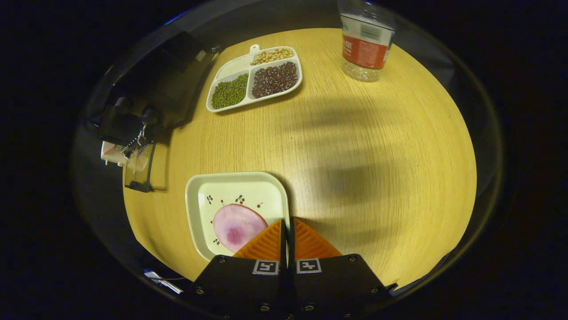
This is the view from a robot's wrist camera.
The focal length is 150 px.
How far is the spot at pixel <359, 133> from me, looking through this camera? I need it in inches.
Approximately 5.3 inches.
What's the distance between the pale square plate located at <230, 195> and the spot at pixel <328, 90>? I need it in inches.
7.5 inches
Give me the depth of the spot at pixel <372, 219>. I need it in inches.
Around 4.6 inches.
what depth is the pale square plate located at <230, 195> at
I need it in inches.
I'd estimate 6.3 inches.
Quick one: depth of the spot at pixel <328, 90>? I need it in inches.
The camera is 6.0 inches from the spot at pixel <328, 90>.
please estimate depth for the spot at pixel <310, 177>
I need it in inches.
5.6 inches.
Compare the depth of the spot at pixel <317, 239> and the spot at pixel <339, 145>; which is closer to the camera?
Looks like the spot at pixel <317, 239>.
